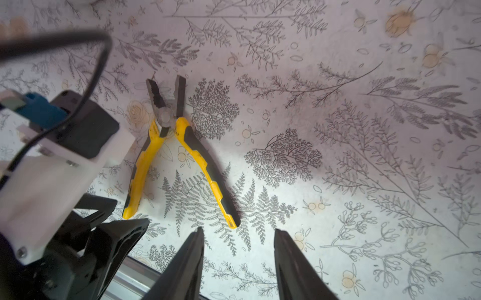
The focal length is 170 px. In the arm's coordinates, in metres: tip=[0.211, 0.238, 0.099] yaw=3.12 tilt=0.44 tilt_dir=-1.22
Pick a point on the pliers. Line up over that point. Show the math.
Pliers: pixel (164, 121)
Where the gripper would land: (251, 192)
Gap right in the image ≈ -0.093 m
Gap up in the image ≈ 0.071 m
Image right, in the arm's axes = (cos(yaw), sin(yaw)) = (cos(3.12), sin(3.12)) = (-1.000, 0.022)
Image up, in the arm's axes = (-sin(yaw), cos(yaw)) = (-0.022, -1.000)
Move = gap right × image right + gap up × image up = -0.093 × (-1.000, 0.022) + 0.071 × (-0.022, -1.000) = (0.091, -0.073) m
New position = tip + move = (0.211, 0.238) + (0.091, -0.073) = (0.302, 0.165) m
Length of the move = √(0.091² + (-0.073)²) = 0.117 m
Already lined up (within 0.02 m)? 0.117 ≥ 0.02, so no
